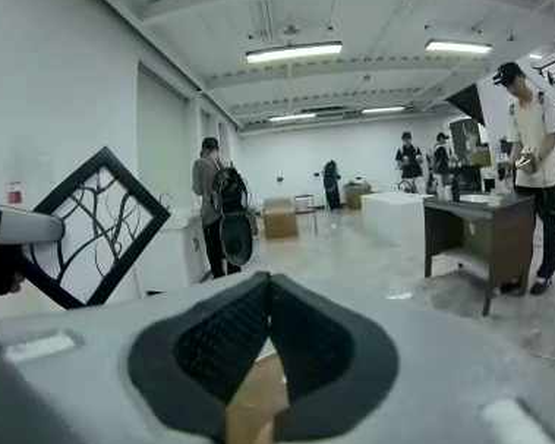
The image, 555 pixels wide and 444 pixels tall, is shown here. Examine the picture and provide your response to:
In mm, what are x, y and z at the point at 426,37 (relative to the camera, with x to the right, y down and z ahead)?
(2288, -2537, 2175)

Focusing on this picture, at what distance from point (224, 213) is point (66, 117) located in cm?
146.1

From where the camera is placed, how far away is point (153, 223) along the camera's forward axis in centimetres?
23.7

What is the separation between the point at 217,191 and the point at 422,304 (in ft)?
6.276

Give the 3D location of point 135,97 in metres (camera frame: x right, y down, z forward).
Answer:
(-1.419, -1.163, 1.702)

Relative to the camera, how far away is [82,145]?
3.947 ft

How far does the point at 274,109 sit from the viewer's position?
13.731 feet

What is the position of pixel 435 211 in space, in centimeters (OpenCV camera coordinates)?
(141.2, -3.0, 178.7)

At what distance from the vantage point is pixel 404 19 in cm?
183.0

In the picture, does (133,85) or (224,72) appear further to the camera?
(224,72)

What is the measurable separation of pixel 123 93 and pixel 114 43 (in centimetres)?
48.9

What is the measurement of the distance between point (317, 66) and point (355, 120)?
1868 millimetres

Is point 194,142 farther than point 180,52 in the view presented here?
Yes

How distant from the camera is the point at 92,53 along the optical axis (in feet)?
3.558

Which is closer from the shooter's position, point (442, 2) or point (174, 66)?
point (442, 2)

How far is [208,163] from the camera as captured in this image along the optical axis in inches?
75.34

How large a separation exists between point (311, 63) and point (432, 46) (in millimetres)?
1866

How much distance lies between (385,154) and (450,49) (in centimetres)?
280.4

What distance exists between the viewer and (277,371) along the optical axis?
764 mm

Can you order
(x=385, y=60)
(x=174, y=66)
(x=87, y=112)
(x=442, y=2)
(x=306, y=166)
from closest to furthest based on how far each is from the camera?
(x=87, y=112) → (x=442, y=2) → (x=174, y=66) → (x=385, y=60) → (x=306, y=166)

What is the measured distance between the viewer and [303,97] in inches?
162.94

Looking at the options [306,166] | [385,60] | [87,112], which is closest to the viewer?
[87,112]

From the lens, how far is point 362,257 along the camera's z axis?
8.967 feet
